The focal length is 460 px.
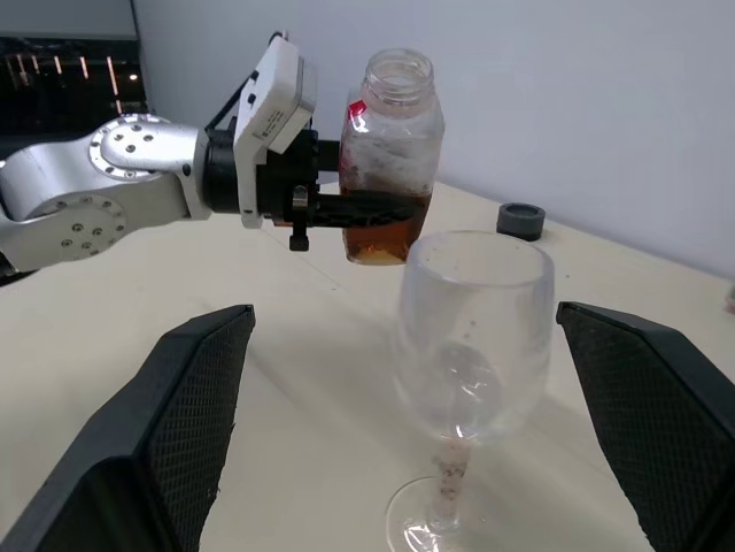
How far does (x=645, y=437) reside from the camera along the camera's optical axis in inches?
2.85

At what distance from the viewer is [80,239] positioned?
0.901 feet

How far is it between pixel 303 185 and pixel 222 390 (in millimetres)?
210

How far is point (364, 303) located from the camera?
0.48 metres

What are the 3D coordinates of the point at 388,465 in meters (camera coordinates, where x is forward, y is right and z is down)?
(0.307, 0.020, 0.125)

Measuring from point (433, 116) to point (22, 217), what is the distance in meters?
0.24

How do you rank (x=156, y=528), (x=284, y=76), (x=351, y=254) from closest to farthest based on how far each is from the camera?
1. (x=156, y=528)
2. (x=284, y=76)
3. (x=351, y=254)

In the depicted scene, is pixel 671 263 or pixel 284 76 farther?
pixel 671 263

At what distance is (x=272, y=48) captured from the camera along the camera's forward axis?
23.9 centimetres

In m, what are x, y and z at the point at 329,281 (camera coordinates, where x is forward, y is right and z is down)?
(0.522, -0.034, 0.004)

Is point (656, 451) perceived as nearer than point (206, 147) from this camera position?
Yes

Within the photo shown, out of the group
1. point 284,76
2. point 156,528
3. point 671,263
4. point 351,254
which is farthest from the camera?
point 671,263

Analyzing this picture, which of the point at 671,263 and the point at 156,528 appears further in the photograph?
the point at 671,263

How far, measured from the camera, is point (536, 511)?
27.2 centimetres

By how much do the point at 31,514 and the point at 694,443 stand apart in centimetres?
8.4

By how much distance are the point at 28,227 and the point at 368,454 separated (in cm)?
25.0

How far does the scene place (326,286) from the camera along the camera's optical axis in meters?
0.51

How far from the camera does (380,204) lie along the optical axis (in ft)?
0.93

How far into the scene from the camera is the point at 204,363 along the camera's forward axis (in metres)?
0.07

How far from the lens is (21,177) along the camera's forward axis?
257 mm

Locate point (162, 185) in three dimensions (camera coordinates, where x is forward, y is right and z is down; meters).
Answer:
(0.276, -0.118, -0.056)

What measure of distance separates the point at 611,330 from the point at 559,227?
25.98 inches

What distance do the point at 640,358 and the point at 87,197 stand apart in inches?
10.92
